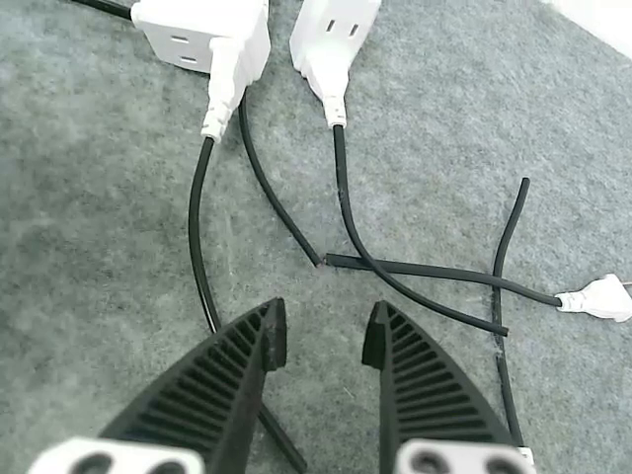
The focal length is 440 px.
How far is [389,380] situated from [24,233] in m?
0.130

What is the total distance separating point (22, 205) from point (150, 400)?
107 mm

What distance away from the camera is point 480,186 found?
0.763 ft

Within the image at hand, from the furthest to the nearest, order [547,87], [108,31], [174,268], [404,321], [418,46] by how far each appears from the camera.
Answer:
1. [547,87]
2. [418,46]
3. [108,31]
4. [174,268]
5. [404,321]

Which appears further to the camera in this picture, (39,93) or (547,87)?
(547,87)

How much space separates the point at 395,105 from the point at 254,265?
0.120m

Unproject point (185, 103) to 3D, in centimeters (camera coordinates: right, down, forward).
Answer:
(-5.9, -5.7, 19.1)

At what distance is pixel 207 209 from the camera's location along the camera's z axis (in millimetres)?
176

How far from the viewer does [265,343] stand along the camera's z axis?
0.118 metres

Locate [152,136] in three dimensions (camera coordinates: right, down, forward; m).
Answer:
(-0.069, -0.041, 0.180)

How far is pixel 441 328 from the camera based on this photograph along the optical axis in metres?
0.191

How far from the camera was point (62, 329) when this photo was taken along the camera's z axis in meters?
0.144

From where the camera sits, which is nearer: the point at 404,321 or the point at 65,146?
the point at 404,321

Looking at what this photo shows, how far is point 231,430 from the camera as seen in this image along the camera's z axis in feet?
0.271

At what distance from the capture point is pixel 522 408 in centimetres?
18.9

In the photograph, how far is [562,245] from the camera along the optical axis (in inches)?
9.30

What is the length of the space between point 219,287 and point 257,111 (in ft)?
0.279

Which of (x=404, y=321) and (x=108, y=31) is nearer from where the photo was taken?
(x=404, y=321)

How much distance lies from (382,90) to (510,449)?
0.195 meters

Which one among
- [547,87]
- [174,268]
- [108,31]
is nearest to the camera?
[174,268]

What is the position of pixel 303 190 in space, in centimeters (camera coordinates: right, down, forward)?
(-0.9, -2.1, 19.5)

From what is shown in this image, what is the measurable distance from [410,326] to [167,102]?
5.42 inches

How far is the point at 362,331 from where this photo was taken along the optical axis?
178 millimetres
